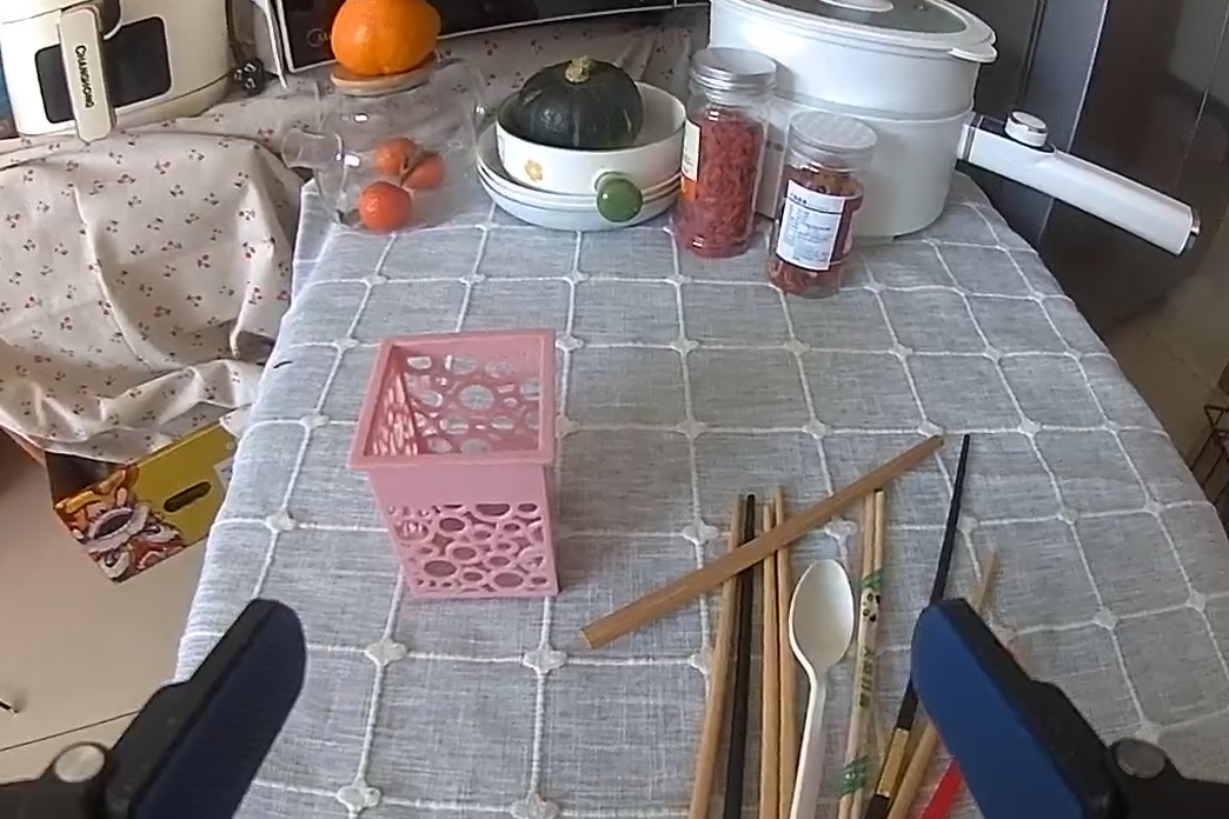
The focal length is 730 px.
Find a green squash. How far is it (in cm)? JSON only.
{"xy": [580, 105], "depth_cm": 50.3}
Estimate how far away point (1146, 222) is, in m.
0.430
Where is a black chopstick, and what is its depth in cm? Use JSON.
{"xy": [902, 727], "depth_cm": 26.7}
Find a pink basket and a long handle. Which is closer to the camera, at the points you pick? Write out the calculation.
Pink basket: at (457, 430), depth ~ 34.1 cm
Long handle: at (1143, 212), depth ~ 42.7 cm
Compare the depths: 34.1 < 42.7
Closer to the camera: pink basket
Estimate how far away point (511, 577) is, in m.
0.317
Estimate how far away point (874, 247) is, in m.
0.538
